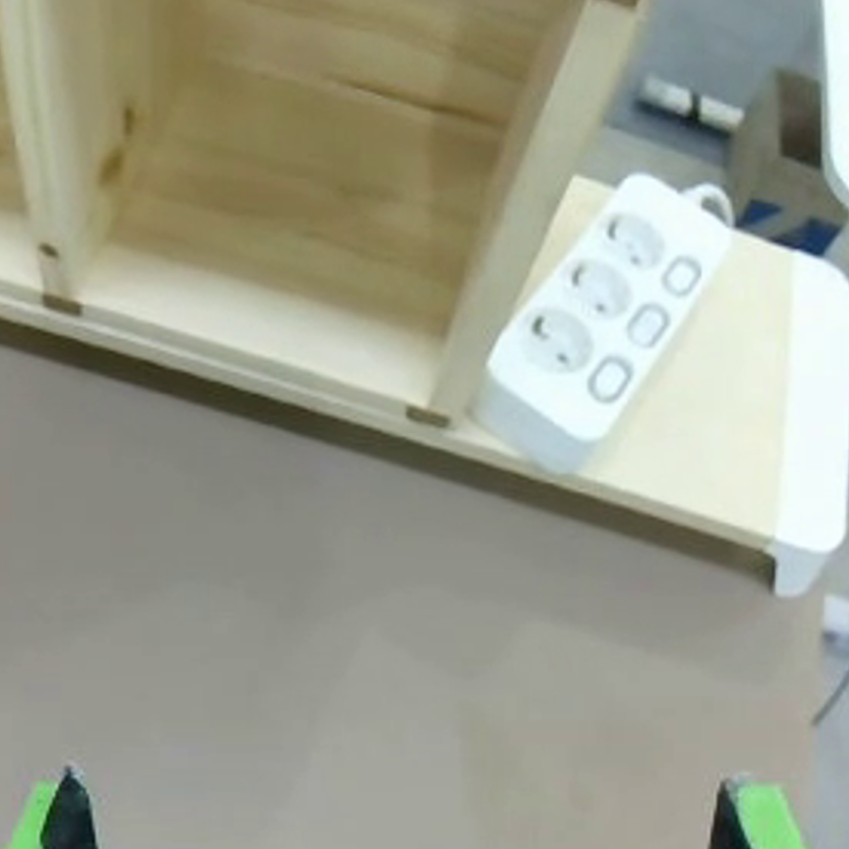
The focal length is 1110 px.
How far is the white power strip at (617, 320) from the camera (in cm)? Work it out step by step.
True span ≈ 7.0 cm
Edge pixels: (551, 274), (662, 351)
Span in pixels = √((662 - 551)² + (351 - 274)²) = 135 px
Distance = focal length · true span / span in pixels = 1110 · 7.0 / 135 = 57.6 cm
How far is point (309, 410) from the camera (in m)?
0.602
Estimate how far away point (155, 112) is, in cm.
55.9
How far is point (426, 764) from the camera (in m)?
0.533
